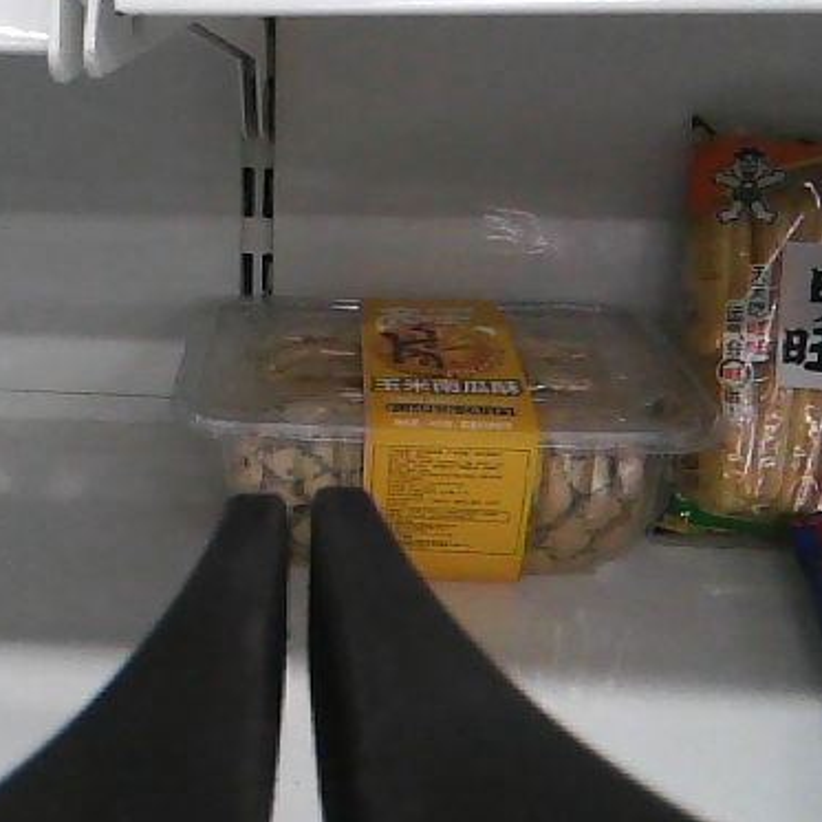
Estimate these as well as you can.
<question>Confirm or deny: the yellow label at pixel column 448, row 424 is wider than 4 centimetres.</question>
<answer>Yes.</answer>
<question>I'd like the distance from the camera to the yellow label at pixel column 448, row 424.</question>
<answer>452 millimetres.</answer>
